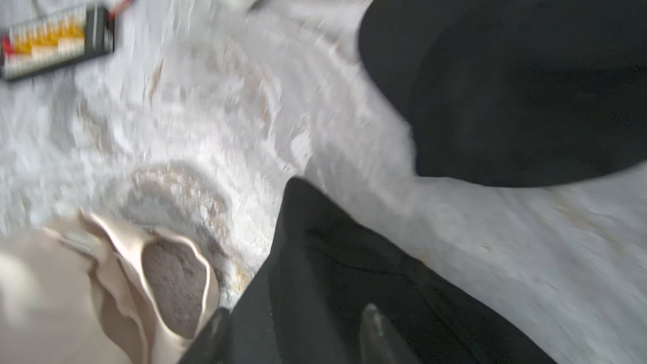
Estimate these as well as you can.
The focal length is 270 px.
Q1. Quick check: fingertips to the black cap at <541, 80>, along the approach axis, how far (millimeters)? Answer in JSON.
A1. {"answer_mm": 110}

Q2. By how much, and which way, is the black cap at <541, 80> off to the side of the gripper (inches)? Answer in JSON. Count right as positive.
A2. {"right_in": 5.8}

